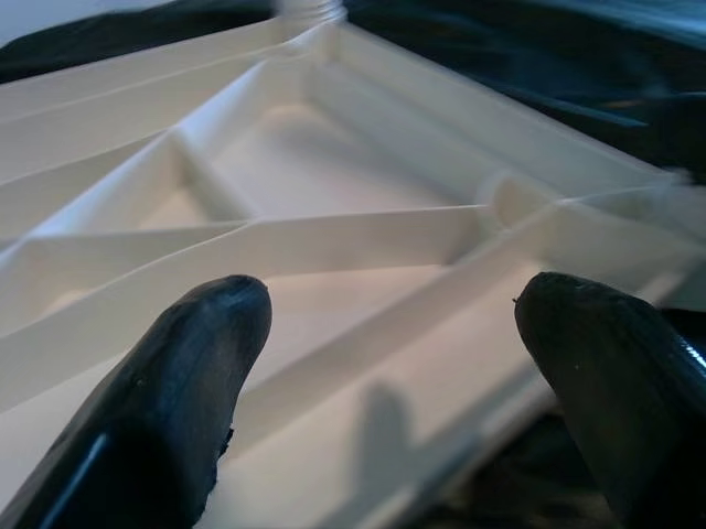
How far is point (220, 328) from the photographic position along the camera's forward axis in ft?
0.245

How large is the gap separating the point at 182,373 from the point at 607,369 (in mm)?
65

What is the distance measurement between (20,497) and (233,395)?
0.035m

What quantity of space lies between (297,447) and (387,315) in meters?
0.052

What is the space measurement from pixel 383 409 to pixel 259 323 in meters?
0.071

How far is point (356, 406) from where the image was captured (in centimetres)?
15.0

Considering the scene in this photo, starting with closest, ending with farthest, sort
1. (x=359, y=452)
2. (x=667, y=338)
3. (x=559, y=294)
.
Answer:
(x=667, y=338)
(x=559, y=294)
(x=359, y=452)

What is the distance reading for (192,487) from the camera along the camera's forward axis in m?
0.066

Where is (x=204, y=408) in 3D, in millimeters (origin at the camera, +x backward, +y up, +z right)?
(-69, -22, -23)

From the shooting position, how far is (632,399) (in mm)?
66

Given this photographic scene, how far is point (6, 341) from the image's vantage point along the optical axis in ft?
0.460

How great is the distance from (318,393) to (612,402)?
9.7cm

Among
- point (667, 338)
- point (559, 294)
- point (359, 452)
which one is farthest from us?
point (359, 452)

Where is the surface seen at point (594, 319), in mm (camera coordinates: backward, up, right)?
(-74, -9, 39)

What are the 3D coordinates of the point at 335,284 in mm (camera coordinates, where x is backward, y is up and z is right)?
(-176, -7, -9)

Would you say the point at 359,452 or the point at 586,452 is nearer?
the point at 586,452

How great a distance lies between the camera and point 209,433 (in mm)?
72

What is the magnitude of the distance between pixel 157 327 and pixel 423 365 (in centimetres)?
10.7

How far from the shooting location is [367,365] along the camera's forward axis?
157mm

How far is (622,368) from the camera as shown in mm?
68

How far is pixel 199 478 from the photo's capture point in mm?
68

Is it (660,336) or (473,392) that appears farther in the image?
(473,392)

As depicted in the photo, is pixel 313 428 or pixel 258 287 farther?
pixel 313 428
